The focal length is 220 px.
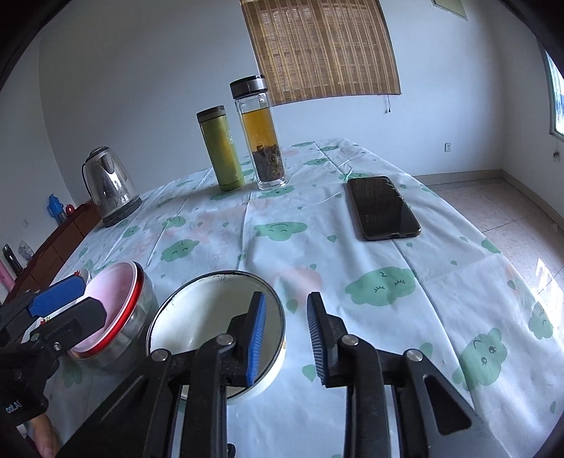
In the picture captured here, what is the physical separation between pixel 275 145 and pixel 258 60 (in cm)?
151.7

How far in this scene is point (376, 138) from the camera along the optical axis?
1616mm

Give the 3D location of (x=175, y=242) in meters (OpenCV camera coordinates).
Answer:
(-0.177, -0.001, 0.323)

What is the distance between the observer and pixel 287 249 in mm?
253

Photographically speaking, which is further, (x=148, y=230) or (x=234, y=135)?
(x=234, y=135)

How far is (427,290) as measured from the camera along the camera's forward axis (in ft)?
0.535

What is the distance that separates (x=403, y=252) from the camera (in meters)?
0.208

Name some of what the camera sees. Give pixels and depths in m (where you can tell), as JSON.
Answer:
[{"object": "wooden cabinet", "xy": [53, 243]}, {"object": "white enamel bowl", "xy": [212, 317], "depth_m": 0.163}, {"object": "black phone", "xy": [382, 208], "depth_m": 0.267}]

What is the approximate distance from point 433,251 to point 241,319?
21.0 centimetres

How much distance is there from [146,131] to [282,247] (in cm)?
194.8

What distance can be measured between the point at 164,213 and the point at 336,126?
160.6 cm

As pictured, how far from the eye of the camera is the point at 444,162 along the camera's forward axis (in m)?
1.703

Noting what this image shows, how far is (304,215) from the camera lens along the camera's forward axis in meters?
0.306

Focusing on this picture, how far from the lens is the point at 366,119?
1.527m

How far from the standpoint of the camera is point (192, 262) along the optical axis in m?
0.270

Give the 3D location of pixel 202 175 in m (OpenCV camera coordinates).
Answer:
(-0.255, -0.210, 0.618)

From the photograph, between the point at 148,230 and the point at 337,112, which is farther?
the point at 337,112

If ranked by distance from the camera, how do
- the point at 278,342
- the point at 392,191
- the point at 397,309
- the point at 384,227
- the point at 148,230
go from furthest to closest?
the point at 148,230, the point at 392,191, the point at 384,227, the point at 397,309, the point at 278,342
